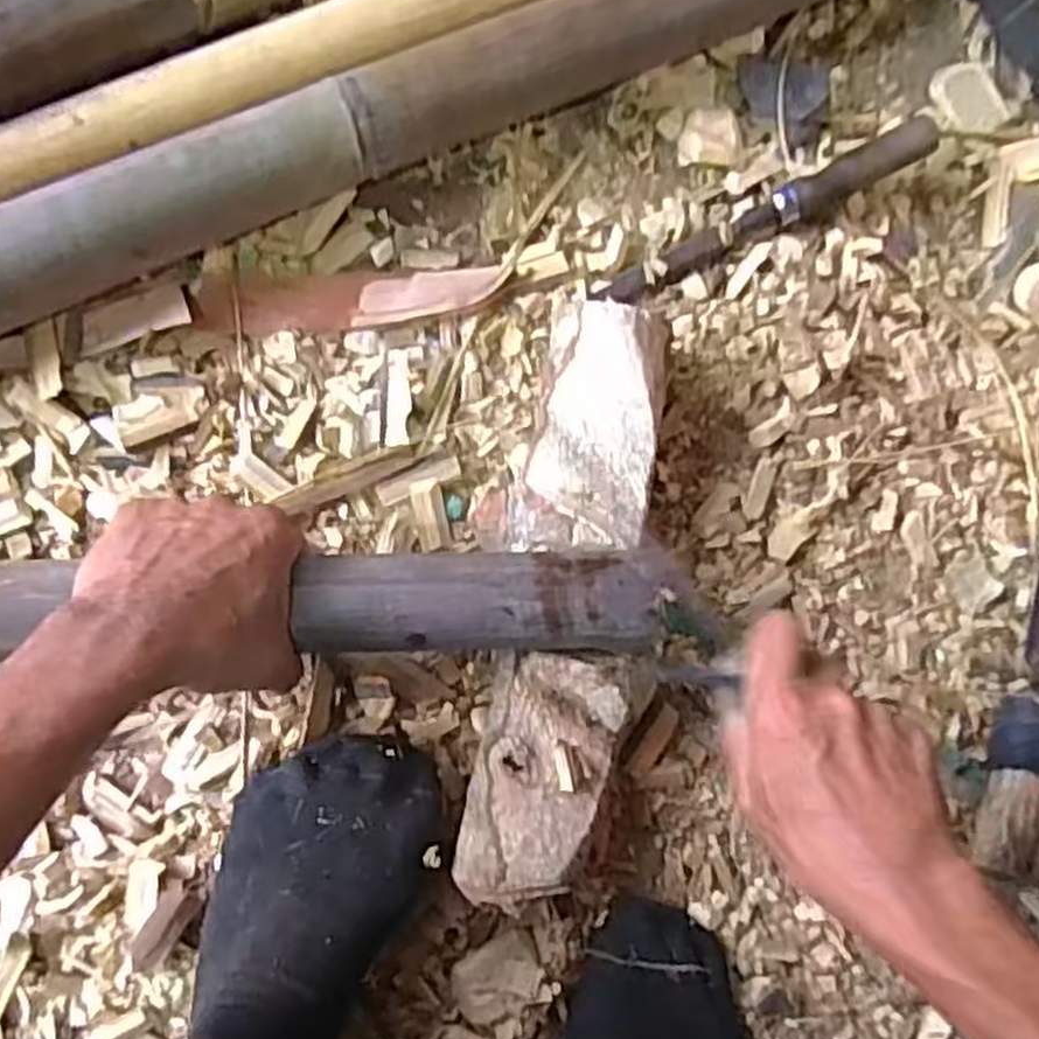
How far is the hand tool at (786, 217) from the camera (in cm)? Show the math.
Edges: (601, 298), (940, 127)
Real size parallel to the image plane ≈ 23.7 cm
Size in pixels = √((940 − 601)² + (298 − 127)²) = 380 px
Focal length ≈ 930 px
Distance from the camera = focal length × real size / size in pixels = 930 × 23.7 / 380 = 58.0 cm
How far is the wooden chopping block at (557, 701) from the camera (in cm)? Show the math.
Edges: (611, 301), (532, 900)
Real size parallel to the image plane ≈ 34.1 cm
Size in pixels = √((611 − 532)² + (900 − 301)²) = 604 px
Distance from the camera = focal length × real size / size in pixels = 930 × 34.1 / 604 = 52.5 cm
